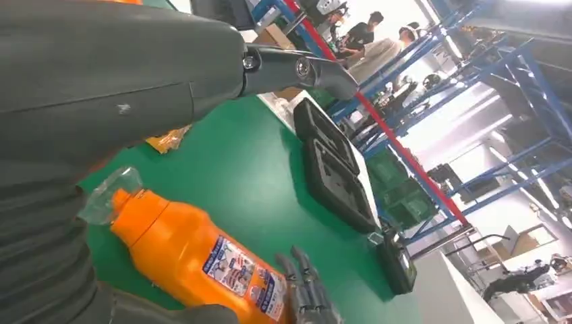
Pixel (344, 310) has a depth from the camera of 52 cm.
